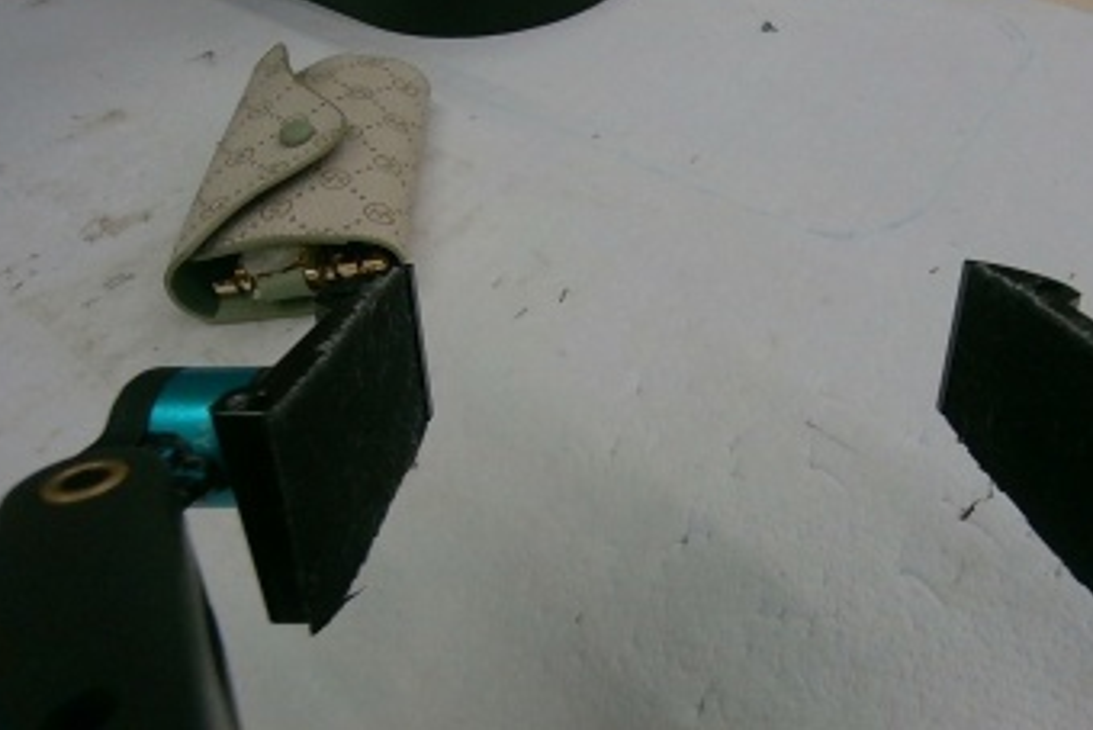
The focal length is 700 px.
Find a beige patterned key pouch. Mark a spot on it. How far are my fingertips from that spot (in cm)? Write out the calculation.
Where the fingertips would meet: pixel (684, 384), depth ≈ 11.2 cm
Beige patterned key pouch: pixel (297, 223), depth ≈ 18.5 cm
Ahead = object depth − fingertip depth = 18.5 − 11.2 = 7.3 cm
Right of the fingertips ≈ -9.7 cm
Down from the fingertips ≈ -3.8 cm
Distance = √(ahead² + right² + down²) = √(7.3² + (-9.7)² + (-3.8)²) = 12.7 cm
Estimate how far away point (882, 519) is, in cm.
15.0
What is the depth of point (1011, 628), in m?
0.135
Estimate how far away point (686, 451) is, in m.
0.164
